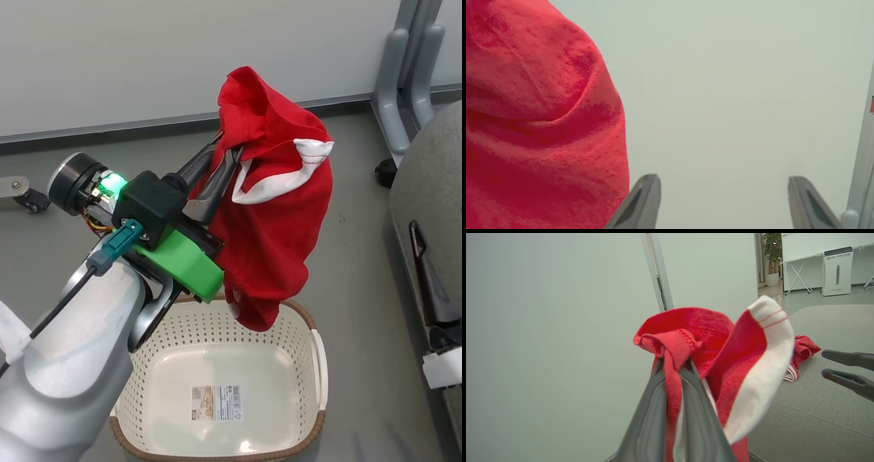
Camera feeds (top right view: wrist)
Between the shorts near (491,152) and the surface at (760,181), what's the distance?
63.9 centimeters
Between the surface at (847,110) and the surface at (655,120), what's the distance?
41.8 centimeters
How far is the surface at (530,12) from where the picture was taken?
16.0 centimeters
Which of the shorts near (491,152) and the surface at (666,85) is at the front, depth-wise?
the shorts near (491,152)
